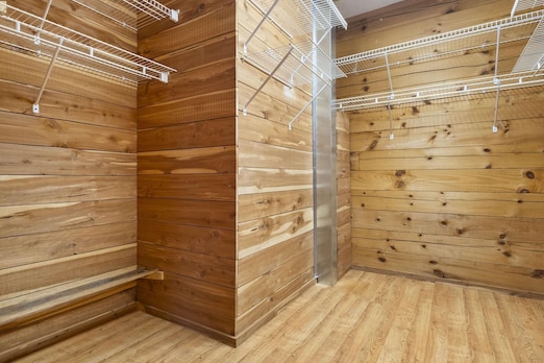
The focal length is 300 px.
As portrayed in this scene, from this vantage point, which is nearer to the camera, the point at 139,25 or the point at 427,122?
the point at 139,25

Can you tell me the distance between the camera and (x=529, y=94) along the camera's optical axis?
215 cm

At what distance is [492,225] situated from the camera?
229 centimetres

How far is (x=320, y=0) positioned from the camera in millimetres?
2033

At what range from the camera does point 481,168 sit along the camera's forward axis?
2.31 metres

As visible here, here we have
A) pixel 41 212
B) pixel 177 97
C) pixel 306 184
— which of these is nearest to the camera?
pixel 41 212

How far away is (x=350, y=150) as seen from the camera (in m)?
2.80

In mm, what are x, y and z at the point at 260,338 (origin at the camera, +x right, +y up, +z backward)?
(-65, -817, -1586)

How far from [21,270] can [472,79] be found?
307cm

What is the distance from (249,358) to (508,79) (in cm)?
233

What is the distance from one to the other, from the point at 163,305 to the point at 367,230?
1.81 metres

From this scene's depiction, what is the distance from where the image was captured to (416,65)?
2529 millimetres

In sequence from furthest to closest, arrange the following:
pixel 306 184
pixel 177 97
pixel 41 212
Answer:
pixel 306 184 → pixel 177 97 → pixel 41 212

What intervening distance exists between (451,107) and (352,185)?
982 millimetres

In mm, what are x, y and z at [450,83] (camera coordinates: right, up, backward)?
(1382, 759, -2379)

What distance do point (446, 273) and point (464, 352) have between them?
42.2 inches

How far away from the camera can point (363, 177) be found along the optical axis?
275 centimetres

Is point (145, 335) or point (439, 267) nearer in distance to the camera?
point (145, 335)

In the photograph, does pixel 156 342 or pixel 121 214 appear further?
pixel 121 214

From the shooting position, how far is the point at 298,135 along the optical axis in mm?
2146

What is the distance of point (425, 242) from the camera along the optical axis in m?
2.51

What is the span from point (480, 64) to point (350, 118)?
102 cm

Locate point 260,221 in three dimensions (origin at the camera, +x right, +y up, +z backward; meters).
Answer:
(-0.07, -0.22, -1.69)
